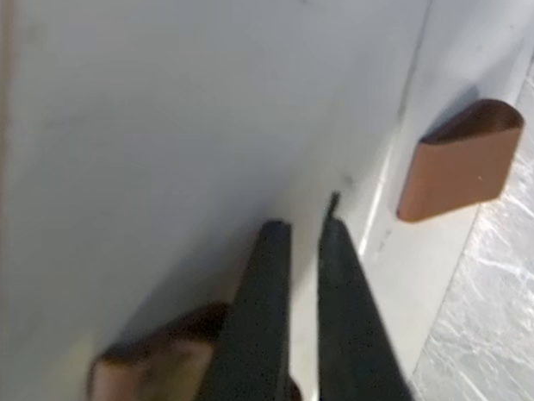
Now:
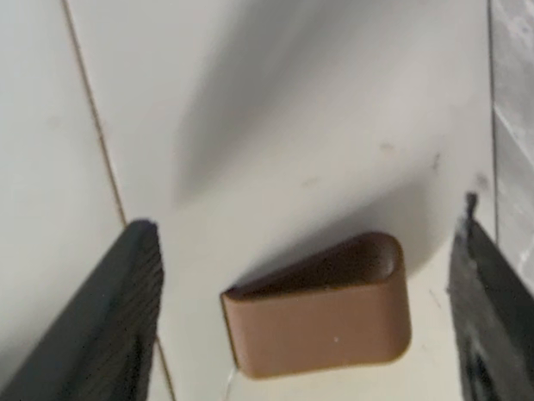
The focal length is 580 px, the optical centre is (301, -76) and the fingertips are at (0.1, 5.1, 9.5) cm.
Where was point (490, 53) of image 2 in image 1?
out of view
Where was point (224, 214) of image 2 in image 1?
[445, 66]
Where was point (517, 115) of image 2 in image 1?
out of view
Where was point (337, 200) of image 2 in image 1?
[481, 68]
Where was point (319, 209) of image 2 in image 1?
[473, 74]
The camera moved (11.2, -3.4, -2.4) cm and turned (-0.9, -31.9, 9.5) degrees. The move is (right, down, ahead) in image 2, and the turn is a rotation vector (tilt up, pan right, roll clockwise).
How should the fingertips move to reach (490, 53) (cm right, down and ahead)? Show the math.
Match in image 1: out of view, so can't triangulate
Estimated depth ≈ 12.1 cm
Right of the camera ≈ 3.9 cm
Down from the camera ≈ 2.5 cm
Offset = (right, down, depth) − fingertips = (3.9, 2.5, 12.1) − (0.1, 5.1, 9.5) = (3.8, -2.6, 2.6) cm
Between the fingers? no
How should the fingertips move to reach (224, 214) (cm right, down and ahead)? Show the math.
Match in image 1: (445, 66)
Lens distortion: small
With the camera's turn undone = (445, 66) rotated by (0.9, 31.9, -9.5) degrees = (930, 41)
Parallax in x = 930 − 224 = 706 px
Pixels from centre = 930 − 301 = 629 px
Depth = (focal length × move right − pixels from centre × move ahead) / parallax = (580 × 11.2 − 629 × (-2.4)) / 706 = (6496 − (-1509.6)) / 706 = 8005.6 / 706 = 11.3 cm
Right of the camera ≈ -1.5 cm
Down from the camera ≈ 5.3 cm
Offset = (right, down, depth) − fingertips = (-1.5, 5.3, 11.3) − (0.1, 5.1, 9.5) = (-1.6, 0.2, 1.8) cm
Between the fingers? maybe
